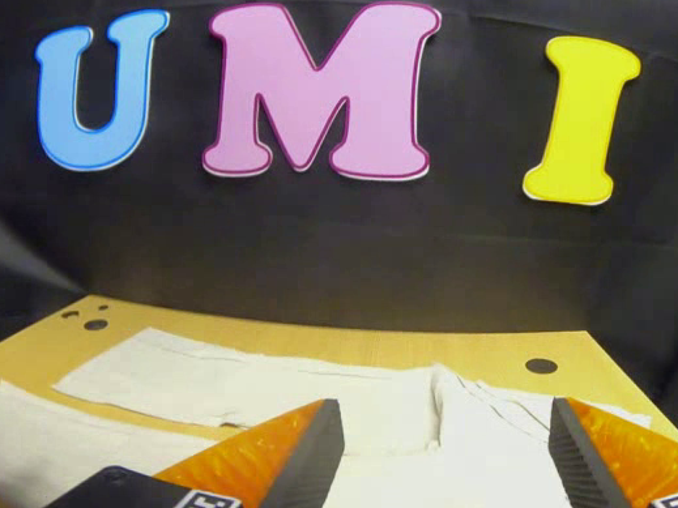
- Need depth of the point at (238, 321) from the camera.
- Maybe 79.3 centimetres.
- Please identify which of the point at (153, 435) and the point at (341, 51) is nearest the camera.
- The point at (153, 435) sits closer.
- I need to know: is the point at (512, 277) nearer the camera than the point at (115, 378) is?
- no
